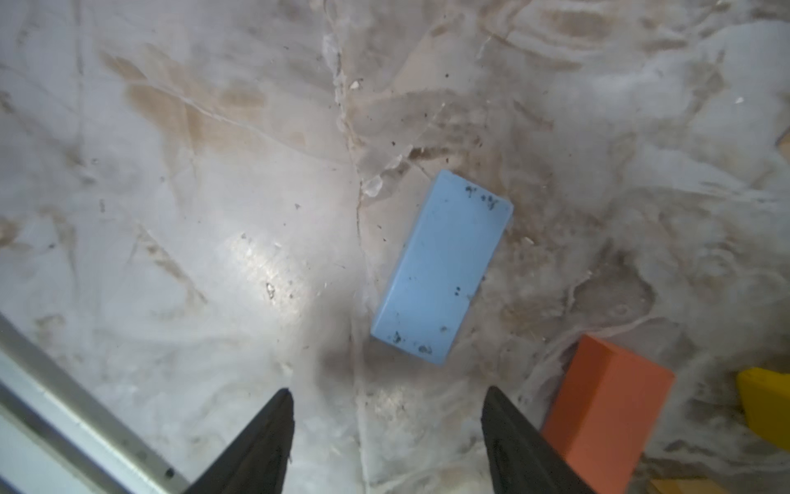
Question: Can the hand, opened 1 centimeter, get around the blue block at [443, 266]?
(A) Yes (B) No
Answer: B

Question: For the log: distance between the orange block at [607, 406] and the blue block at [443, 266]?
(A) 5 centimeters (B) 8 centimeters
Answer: B

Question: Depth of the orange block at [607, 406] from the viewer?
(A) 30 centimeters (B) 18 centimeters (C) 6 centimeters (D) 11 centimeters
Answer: D

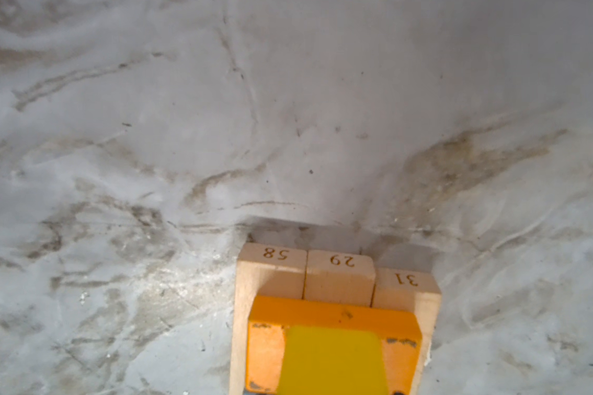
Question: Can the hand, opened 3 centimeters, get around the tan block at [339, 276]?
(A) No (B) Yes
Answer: B

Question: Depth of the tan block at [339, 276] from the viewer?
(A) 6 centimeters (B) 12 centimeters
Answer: B

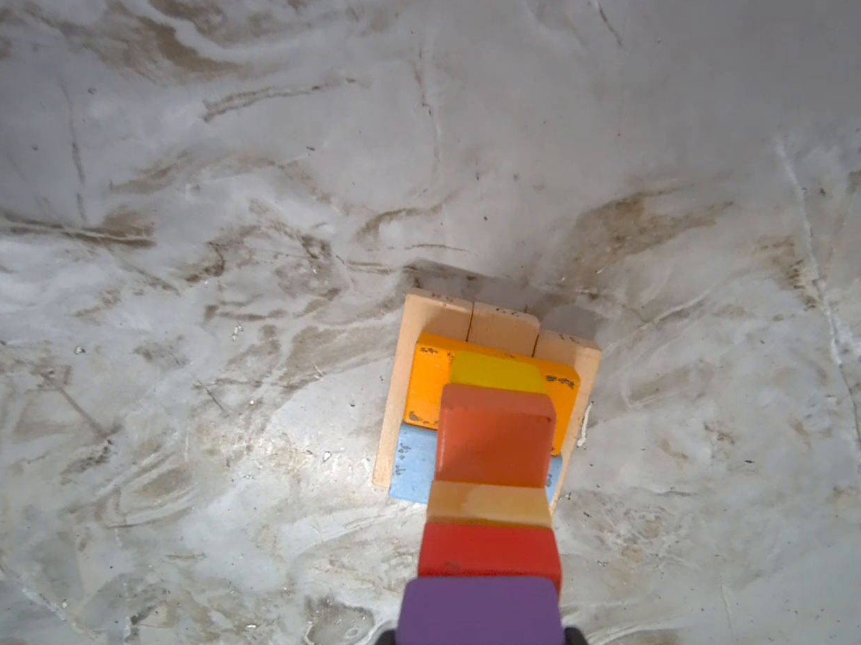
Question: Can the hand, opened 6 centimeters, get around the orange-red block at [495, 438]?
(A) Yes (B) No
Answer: A

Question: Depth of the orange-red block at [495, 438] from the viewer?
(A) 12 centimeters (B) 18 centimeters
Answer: A

